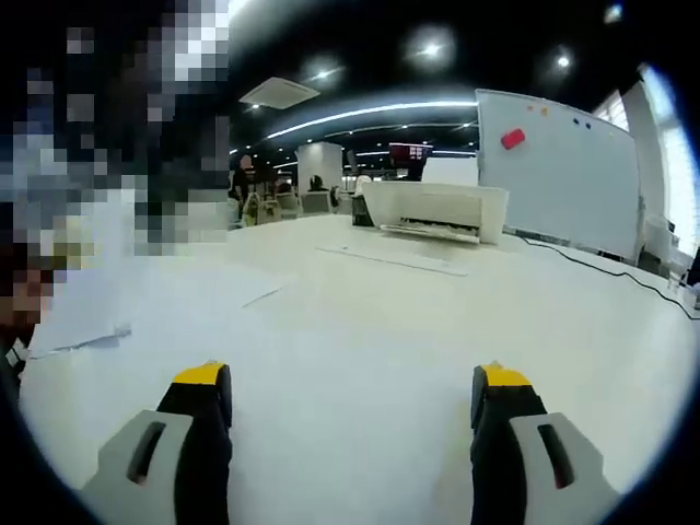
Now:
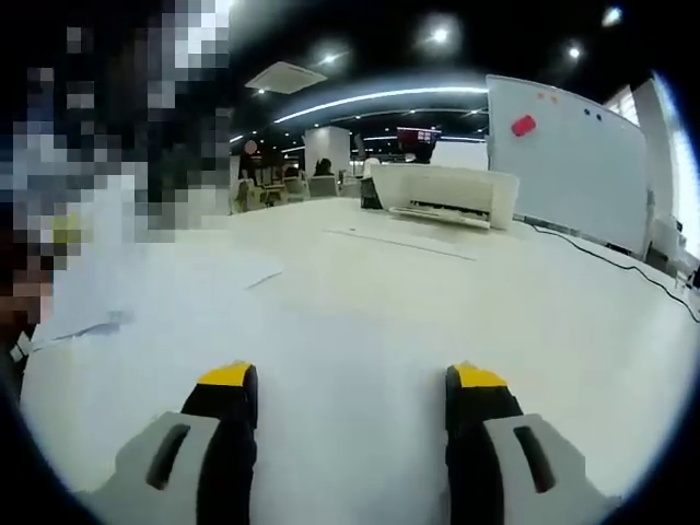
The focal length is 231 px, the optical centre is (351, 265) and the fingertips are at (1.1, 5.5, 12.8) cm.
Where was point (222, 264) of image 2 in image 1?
[221, 280]
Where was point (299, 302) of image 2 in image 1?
[296, 318]
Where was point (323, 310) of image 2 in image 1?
[319, 326]
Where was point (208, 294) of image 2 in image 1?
[208, 310]
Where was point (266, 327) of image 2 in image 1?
[265, 342]
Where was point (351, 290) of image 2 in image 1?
[345, 307]
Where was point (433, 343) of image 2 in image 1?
[426, 356]
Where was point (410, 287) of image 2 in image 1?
[401, 304]
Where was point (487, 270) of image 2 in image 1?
[476, 285]
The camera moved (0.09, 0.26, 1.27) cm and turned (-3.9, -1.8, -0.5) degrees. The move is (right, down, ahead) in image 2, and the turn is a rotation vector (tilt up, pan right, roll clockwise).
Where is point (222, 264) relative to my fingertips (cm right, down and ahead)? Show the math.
Match in image 1: (221, 280)
Lens distortion: too large to triangulate
Depth by eye ≈ 28.0 cm
Right of the camera ≈ -17.6 cm
Down from the camera ≈ -0.2 cm
Offset = (right, down, depth) - fingertips = (-17.6, -0.2, 28.0) - (1.1, 5.5, 12.8) = (-18.7, -5.7, 15.2) cm
Between the fingers? no
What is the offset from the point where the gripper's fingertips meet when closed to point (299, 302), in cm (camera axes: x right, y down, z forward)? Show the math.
Match in image 1: (296, 318)
Lens distortion: small
Without the rotation = (296, 318) rotated by (3.9, 1.8, 0.5) degrees = (304, 301)
Disparity in x = 304 - 299 = 5 px, too small to triangulate
Depth by eye ≈ 19.6 cm
Right of the camera ≈ -4.6 cm
Down from the camera ≈ 3.2 cm
Offset = (right, down, depth) - fingertips = (-4.6, 3.2, 19.6) - (1.1, 5.5, 12.8) = (-5.7, -2.3, 6.8) cm
Between the fingers? no
